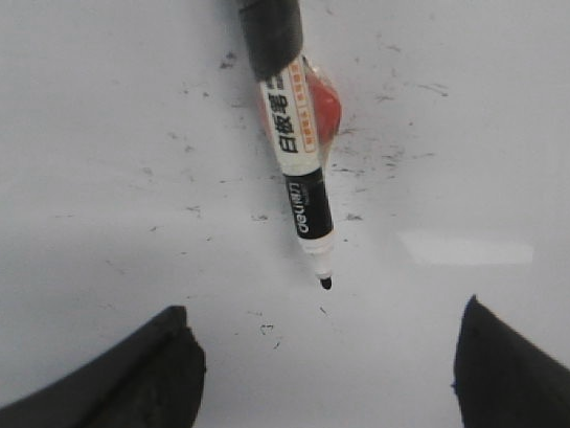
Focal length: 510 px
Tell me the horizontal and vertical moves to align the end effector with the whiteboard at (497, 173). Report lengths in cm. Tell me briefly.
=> Move the gripper 6.8 cm right and 2.1 cm up.
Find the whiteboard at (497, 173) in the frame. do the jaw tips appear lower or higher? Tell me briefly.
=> In the frame, the jaw tips appear lower than the whiteboard at (497, 173).
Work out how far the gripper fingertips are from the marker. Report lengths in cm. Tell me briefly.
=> My estimate: 10.3 cm.
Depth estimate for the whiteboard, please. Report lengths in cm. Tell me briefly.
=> I'd estimate 20.7 cm.
